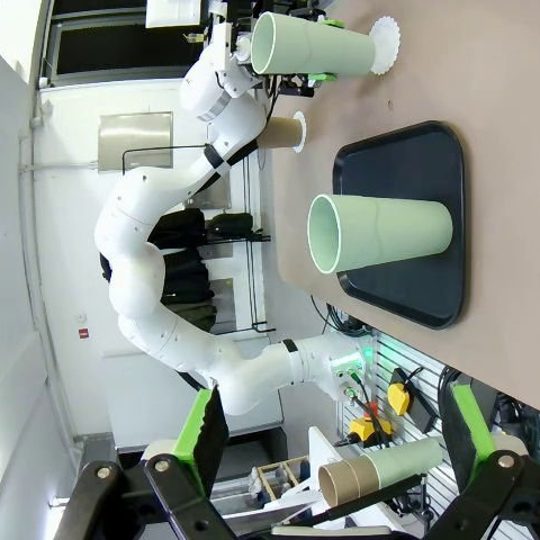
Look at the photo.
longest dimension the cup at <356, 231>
172 millimeters

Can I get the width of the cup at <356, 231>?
72 millimeters

